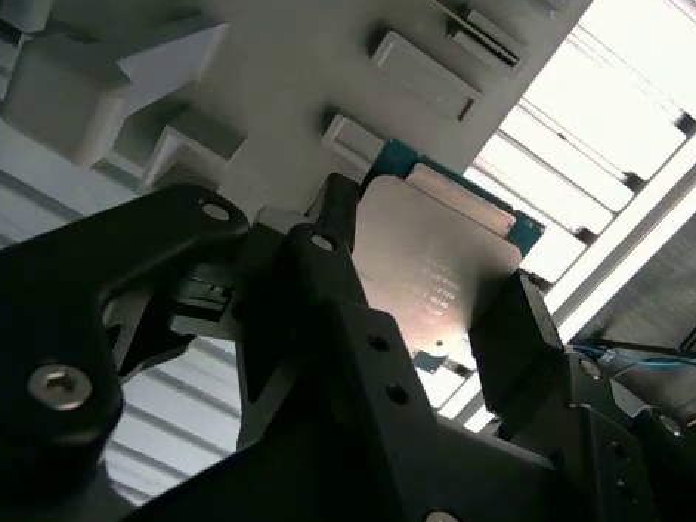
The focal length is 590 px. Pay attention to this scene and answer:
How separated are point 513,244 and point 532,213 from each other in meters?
0.205

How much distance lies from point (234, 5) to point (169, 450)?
31.1cm

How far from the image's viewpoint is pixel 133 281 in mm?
85

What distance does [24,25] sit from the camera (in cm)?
30.7

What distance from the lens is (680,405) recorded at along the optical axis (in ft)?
4.509

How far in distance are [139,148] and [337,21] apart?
0.416 ft

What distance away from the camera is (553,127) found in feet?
1.016

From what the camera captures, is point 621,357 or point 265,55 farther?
point 621,357

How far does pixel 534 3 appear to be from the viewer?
27.6cm

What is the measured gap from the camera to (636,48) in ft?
0.946

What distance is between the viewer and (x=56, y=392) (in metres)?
0.062

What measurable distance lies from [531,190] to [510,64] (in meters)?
0.081

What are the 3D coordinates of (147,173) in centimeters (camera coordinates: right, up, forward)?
(-9.7, 4.2, 29.1)

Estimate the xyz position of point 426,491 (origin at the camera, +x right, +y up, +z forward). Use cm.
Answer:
(0.9, -2.6, 6.4)

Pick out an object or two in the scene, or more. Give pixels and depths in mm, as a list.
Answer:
- grey holder plate (285,17): 289 mm
- cpu (435,274): 143 mm

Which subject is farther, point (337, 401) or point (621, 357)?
point (621, 357)

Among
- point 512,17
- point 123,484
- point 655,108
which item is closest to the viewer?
point 512,17

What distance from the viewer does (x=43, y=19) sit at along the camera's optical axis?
0.305 metres
